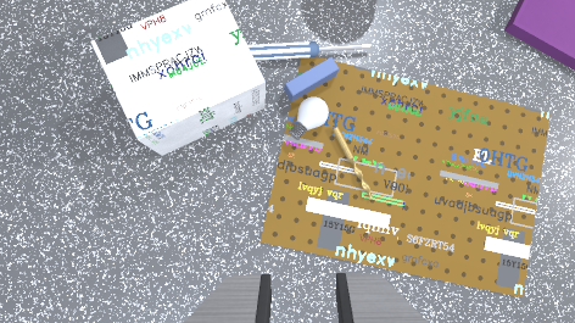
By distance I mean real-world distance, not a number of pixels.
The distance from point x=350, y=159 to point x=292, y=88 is 9.2 centimeters.
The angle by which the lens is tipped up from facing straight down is 9 degrees.
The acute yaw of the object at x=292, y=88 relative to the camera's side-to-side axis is 32 degrees.
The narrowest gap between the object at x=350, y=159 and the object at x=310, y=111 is 1.3 centimeters.
